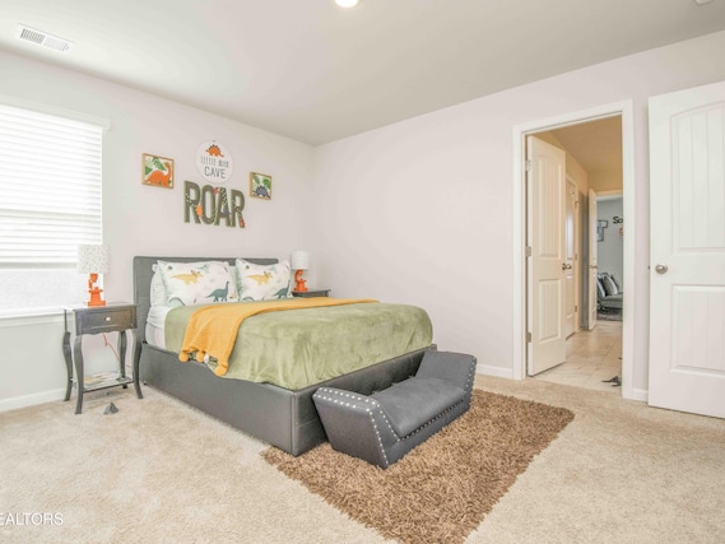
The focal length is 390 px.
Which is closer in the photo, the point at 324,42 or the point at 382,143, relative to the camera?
the point at 324,42

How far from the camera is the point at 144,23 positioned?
94.2 inches

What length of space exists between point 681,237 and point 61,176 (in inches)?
176

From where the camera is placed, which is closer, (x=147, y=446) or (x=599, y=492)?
(x=599, y=492)

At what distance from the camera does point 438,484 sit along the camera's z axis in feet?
5.62

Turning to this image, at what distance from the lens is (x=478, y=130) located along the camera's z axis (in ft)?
12.0

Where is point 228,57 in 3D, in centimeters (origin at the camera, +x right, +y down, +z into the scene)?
(-96, -154, 282)

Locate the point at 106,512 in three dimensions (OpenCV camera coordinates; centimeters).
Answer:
(-102, 95, 155)

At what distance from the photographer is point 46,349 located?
2889 millimetres

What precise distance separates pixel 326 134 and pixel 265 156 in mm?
754

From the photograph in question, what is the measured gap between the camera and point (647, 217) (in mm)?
2851

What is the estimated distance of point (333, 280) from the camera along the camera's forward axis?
489 centimetres

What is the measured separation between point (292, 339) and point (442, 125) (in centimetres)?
281

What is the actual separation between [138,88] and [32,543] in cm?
329

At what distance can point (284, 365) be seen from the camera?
202 centimetres

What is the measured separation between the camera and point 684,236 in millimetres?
2643

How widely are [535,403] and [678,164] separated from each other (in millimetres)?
1858

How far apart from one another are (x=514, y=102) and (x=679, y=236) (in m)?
1.66

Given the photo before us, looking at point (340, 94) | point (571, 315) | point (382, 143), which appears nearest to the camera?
point (340, 94)

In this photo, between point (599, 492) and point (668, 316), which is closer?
point (599, 492)

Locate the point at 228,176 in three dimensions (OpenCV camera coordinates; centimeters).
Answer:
(-139, -99, 407)

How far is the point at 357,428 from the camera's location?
1.83 m

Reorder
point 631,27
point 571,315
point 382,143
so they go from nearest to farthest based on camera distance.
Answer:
1. point 631,27
2. point 382,143
3. point 571,315
